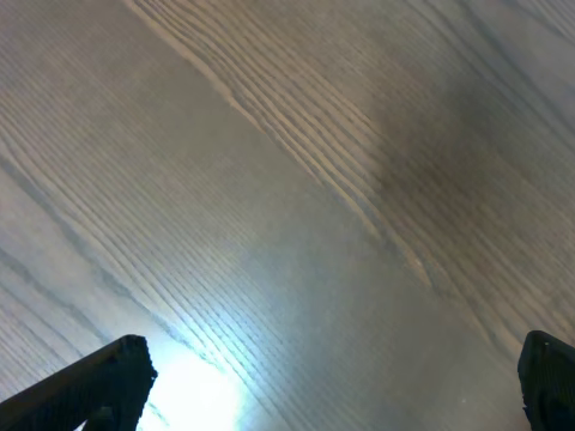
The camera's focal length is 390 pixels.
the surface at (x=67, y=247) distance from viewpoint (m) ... 0.38
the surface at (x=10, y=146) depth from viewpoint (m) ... 0.39
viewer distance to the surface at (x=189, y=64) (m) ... 0.39
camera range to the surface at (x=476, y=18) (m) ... 0.38
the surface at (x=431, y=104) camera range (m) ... 0.37
